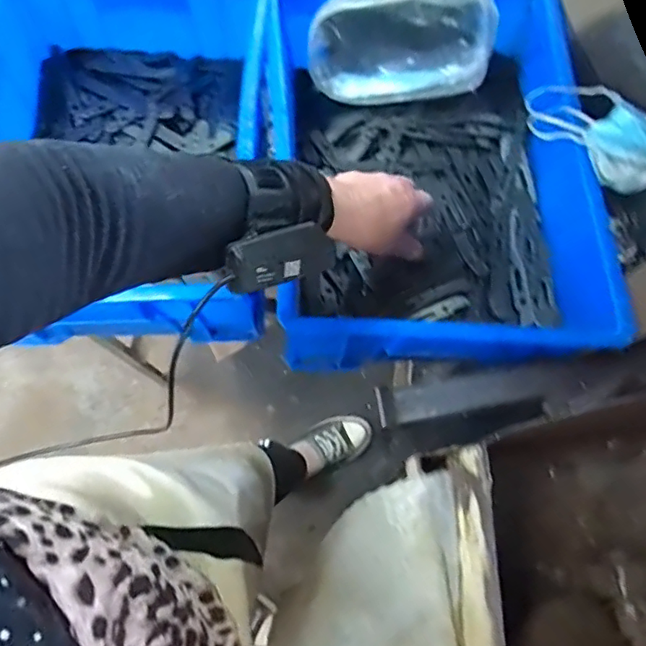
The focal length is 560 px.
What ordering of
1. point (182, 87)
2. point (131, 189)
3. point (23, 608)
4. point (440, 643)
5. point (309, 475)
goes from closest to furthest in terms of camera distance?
point (23, 608), point (131, 189), point (440, 643), point (182, 87), point (309, 475)

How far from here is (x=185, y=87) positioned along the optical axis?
2.213 feet

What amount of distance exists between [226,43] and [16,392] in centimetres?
93.2

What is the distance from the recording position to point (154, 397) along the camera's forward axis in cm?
122.6

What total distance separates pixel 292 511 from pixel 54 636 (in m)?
1.004

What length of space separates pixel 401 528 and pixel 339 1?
21.04 inches

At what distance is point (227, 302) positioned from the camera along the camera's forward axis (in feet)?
1.911

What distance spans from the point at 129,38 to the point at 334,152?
0.305 metres

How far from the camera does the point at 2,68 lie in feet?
2.138

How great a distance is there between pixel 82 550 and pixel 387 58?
1.952ft

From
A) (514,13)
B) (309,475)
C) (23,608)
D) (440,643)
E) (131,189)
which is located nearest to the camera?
(23,608)

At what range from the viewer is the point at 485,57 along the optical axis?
60.8 centimetres

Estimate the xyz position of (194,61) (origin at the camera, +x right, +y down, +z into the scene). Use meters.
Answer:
(-0.165, -0.337, 0.711)

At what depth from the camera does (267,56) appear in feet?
1.877

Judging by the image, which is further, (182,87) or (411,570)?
(182,87)

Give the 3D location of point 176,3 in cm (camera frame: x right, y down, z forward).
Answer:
(-17.3, -37.7, 64.9)

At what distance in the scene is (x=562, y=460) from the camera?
1.769ft

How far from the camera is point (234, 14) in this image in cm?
66.1

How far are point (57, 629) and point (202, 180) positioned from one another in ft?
0.780

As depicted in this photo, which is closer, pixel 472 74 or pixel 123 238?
pixel 123 238

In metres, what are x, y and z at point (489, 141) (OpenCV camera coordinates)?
(0.187, -0.203, 0.628)

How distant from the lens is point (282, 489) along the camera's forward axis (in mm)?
1062
